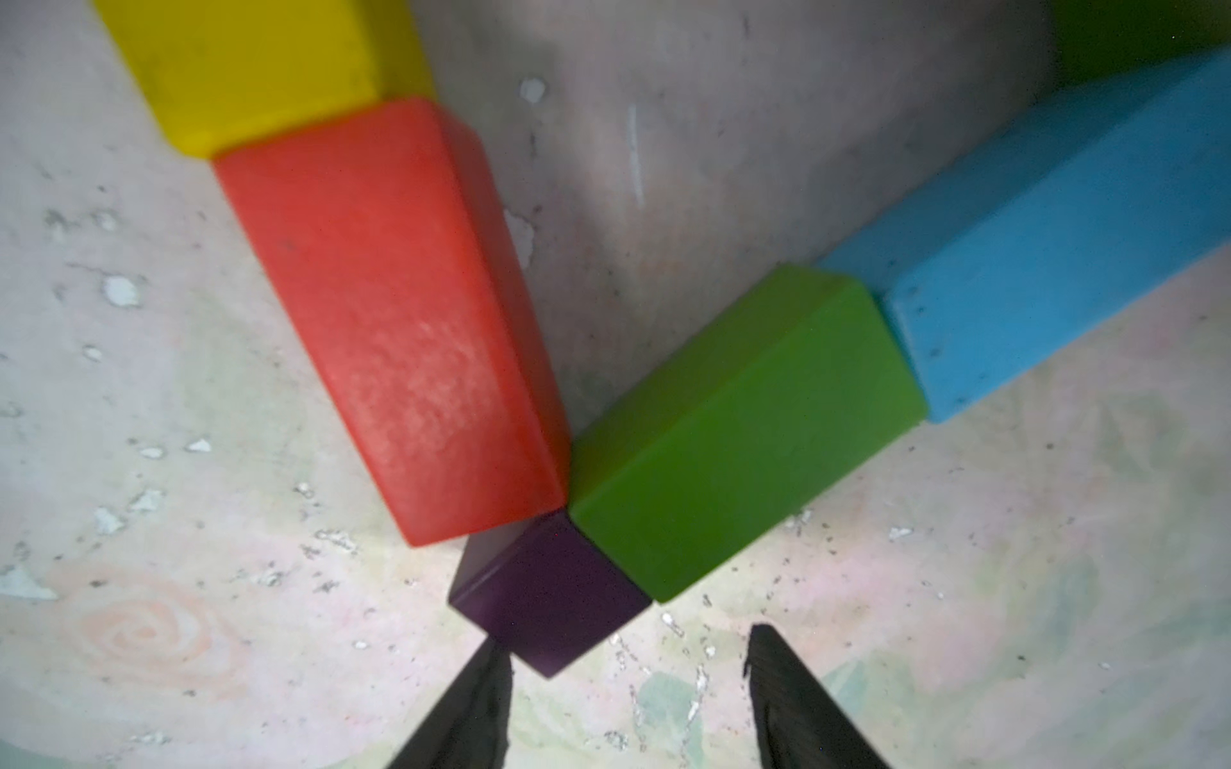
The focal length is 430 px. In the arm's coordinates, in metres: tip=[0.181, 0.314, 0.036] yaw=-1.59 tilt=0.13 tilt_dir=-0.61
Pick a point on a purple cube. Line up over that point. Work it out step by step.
Purple cube: pixel (549, 592)
Going straight down, the gripper lands at: (614, 560)
Error right in the picture ~ -0.014 m
Error up in the picture ~ 0.018 m, ignoring height (the point only appears below the landing spot because of the viewpoint)
Picture right, in the arm's axes = (cos(yaw), sin(yaw)) = (cos(-1.59), sin(-1.59)) = (-0.019, -1.000)
Picture up, in the arm's axes = (-sin(yaw), cos(yaw)) = (1.000, -0.019)
Move = error right * picture right + error up * picture up = -0.014 * (-0.019, -1.000) + 0.018 * (1.000, -0.019) = (0.018, 0.014) m
New position = tip + move = (0.181, 0.314) + (0.018, 0.014) = (0.199, 0.328) m
Distance to move = sqrt(0.018**2 + 0.014**2) = 0.023 m
Lined up to begin with (within 0.02 m)? 0.023 >= 0.02, so no
